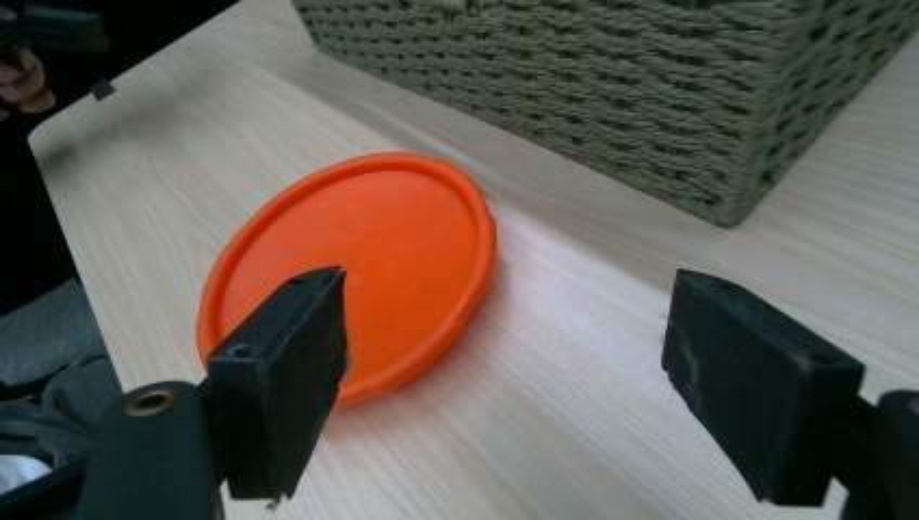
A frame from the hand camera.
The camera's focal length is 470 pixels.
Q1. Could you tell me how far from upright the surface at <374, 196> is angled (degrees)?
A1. 80

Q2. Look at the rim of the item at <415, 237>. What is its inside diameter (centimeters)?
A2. 14

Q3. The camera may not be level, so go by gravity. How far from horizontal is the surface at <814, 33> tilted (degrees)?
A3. 88

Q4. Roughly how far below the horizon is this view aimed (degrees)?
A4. 50

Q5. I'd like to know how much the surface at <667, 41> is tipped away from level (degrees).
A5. 87

